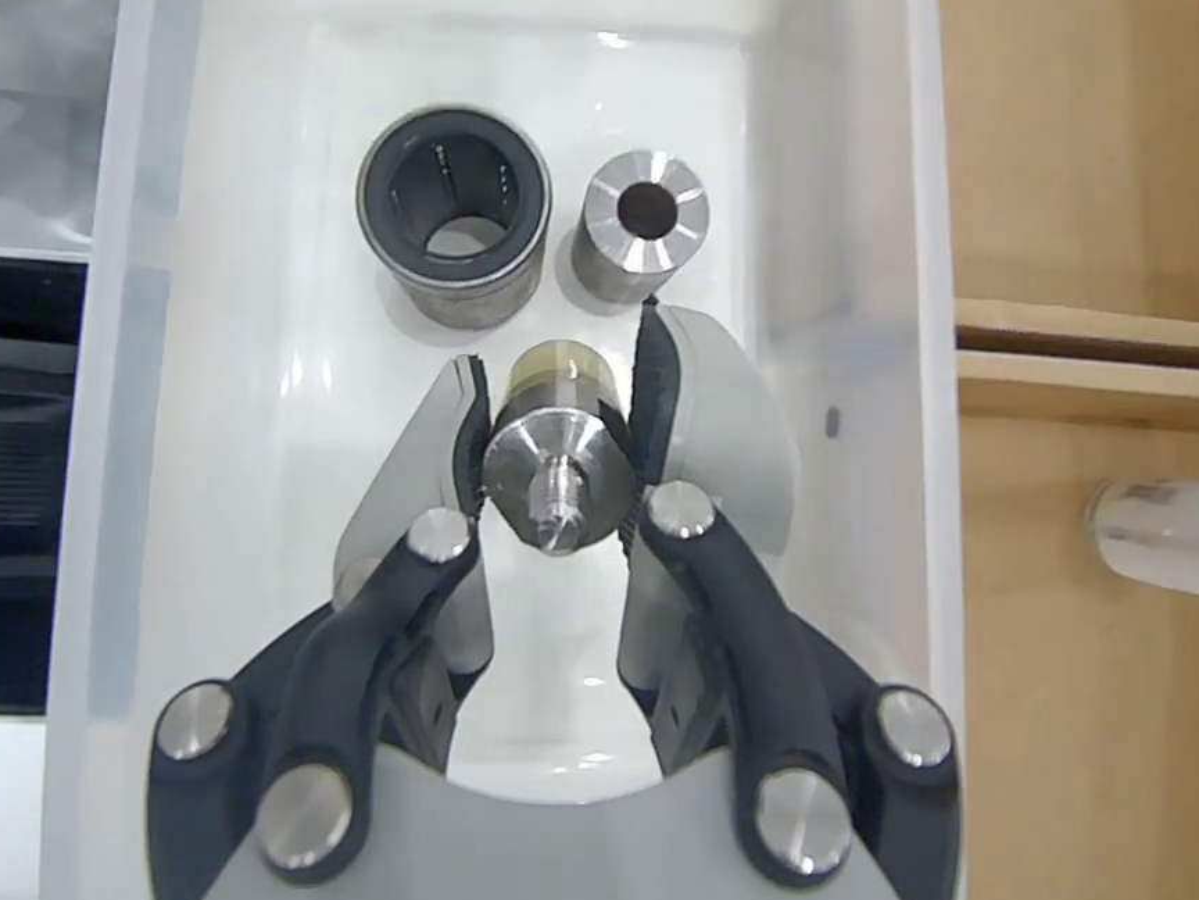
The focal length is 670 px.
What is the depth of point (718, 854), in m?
0.06
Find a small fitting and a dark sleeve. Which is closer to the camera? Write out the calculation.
Small fitting: at (550, 465), depth ≈ 10.7 cm
Dark sleeve: at (454, 215), depth ≈ 23.8 cm
Compare the depths: 10.7 < 23.8
Answer: small fitting
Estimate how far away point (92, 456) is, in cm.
13.4
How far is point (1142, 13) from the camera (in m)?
0.28
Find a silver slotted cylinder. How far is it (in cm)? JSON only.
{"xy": [641, 224], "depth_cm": 20.1}
